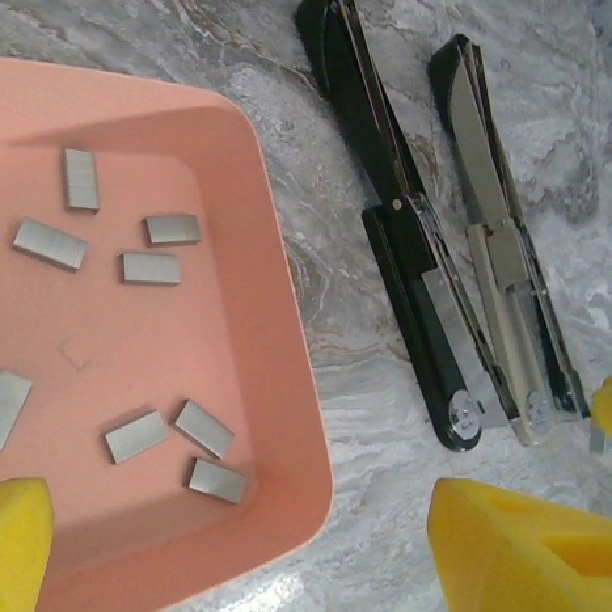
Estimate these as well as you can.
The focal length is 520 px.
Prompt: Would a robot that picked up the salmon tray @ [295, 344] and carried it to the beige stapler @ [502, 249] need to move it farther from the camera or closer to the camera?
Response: farther

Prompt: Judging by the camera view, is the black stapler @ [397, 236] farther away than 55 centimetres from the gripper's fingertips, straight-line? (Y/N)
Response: N

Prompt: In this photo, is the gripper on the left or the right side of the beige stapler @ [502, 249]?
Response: left

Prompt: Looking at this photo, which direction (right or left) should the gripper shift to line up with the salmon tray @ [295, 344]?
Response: right

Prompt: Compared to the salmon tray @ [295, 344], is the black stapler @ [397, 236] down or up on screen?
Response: up

